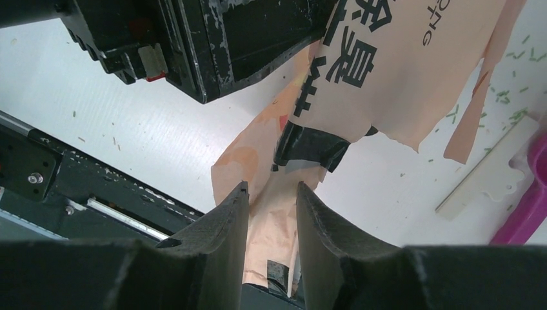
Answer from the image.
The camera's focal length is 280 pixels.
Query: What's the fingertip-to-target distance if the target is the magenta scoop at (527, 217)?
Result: 13.9 inches
